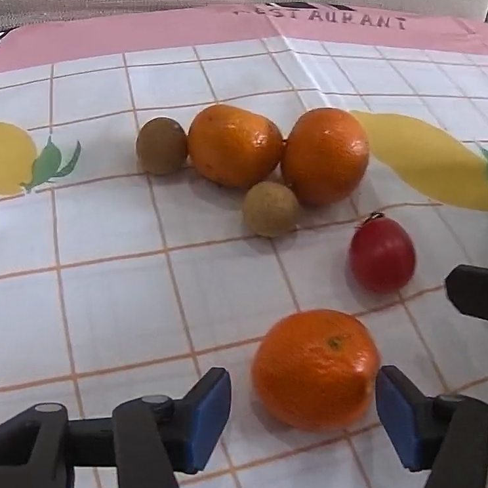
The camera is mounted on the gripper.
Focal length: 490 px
Camera distance of the orange at pixel <316, 363>? Answer in centimeters. Tell me briefly. -> Estimated at 16.4 centimetres.
Any idea how wide the red fruit at pixel <382, 254> is? Answer in centimeters. Tell me briefly. -> My estimate is 3.3 centimetres.
